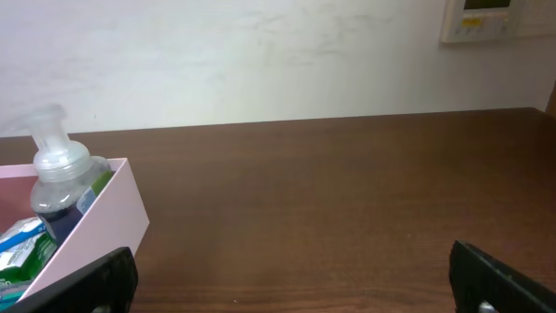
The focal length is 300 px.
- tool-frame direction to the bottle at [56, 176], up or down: Down.
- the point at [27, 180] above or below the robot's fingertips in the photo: Above.
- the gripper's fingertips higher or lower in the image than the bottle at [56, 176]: Lower.
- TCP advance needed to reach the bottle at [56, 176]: 15.3 centimetres.
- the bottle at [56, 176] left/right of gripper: Left.
